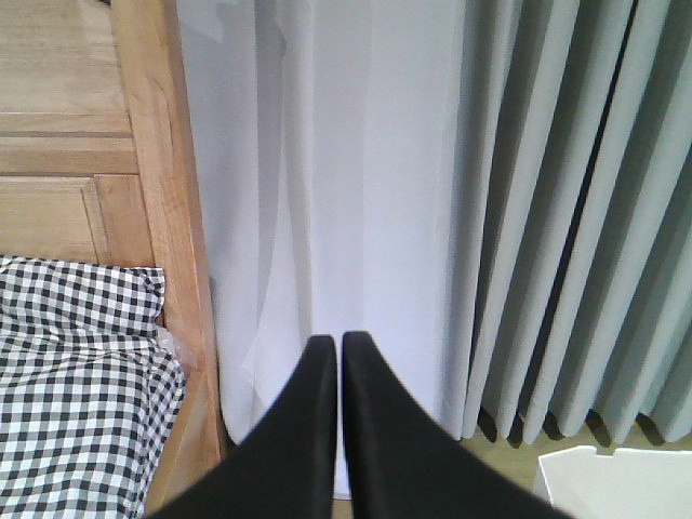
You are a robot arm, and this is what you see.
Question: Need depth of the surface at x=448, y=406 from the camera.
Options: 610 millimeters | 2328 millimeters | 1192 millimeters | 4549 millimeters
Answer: 1192 millimeters

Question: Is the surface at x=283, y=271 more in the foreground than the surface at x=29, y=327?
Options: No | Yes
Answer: No

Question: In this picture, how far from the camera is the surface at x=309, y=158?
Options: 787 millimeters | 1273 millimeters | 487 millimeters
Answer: 787 millimeters

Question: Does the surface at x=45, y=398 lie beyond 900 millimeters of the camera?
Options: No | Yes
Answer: No

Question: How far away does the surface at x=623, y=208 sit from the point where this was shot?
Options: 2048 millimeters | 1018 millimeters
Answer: 1018 millimeters

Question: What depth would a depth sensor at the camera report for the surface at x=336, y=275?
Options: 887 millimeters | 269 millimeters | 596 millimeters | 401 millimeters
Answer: 887 millimeters

